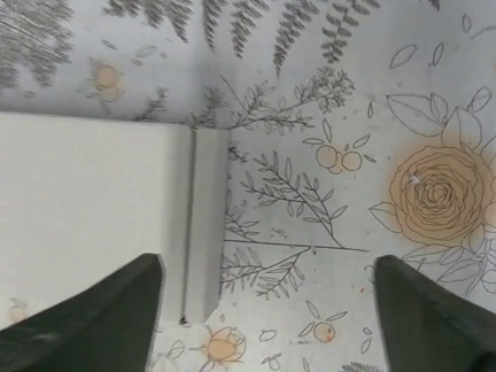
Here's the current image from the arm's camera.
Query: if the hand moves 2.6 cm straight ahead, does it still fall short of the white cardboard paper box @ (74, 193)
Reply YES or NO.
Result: YES
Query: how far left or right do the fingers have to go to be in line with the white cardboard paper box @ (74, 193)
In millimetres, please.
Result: left by 81 mm
